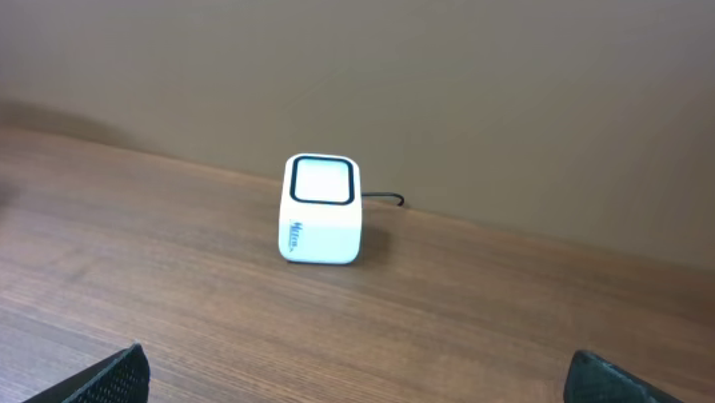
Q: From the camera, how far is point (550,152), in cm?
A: 55.8 cm.
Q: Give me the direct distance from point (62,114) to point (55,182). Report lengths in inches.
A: 9.2 in.
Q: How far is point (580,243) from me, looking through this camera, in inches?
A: 23.2 in.
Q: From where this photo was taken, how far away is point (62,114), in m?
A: 0.766 m.
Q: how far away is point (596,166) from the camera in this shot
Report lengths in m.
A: 0.547 m.
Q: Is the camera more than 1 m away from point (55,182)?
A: No.
